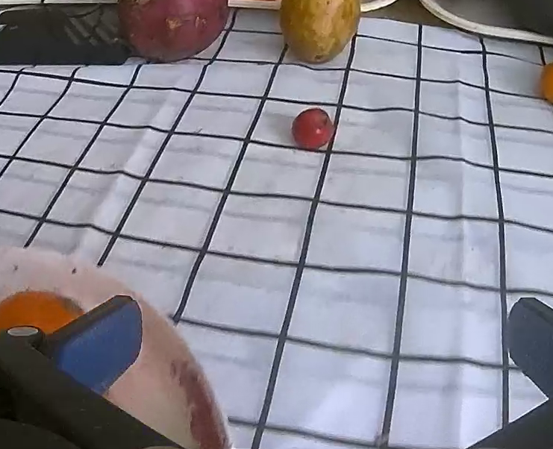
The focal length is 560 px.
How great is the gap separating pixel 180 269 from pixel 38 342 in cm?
16.2

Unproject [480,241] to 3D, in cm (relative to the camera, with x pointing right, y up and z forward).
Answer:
(9.6, -0.9, 25.3)

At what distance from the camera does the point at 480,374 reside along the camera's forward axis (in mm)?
209

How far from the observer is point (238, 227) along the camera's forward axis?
27.0 cm

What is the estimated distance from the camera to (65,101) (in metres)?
0.345

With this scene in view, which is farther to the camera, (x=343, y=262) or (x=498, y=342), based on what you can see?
(x=343, y=262)

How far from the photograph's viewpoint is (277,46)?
375 mm

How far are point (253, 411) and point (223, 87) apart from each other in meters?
0.210

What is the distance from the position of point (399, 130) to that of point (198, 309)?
0.504ft

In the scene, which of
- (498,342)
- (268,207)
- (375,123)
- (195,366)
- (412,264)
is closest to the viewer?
(195,366)

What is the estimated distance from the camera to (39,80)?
36.4 centimetres

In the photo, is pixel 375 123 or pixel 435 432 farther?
pixel 375 123

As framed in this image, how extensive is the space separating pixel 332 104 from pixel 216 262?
0.426 feet

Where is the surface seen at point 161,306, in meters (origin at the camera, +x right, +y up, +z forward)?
(-0.051, -0.037, 0.241)

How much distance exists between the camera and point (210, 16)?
336 mm

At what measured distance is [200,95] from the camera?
34.1cm

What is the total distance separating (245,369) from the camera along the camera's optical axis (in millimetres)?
220

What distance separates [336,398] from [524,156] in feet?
0.575

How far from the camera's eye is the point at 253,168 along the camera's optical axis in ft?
0.972

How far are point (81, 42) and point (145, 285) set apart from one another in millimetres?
216

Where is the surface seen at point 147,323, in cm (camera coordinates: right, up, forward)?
(-4.8, -3.7, 20.1)

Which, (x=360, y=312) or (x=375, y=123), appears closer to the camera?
(x=360, y=312)

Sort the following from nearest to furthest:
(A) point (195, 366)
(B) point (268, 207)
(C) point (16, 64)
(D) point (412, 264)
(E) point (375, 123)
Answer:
(A) point (195, 366)
(D) point (412, 264)
(B) point (268, 207)
(E) point (375, 123)
(C) point (16, 64)
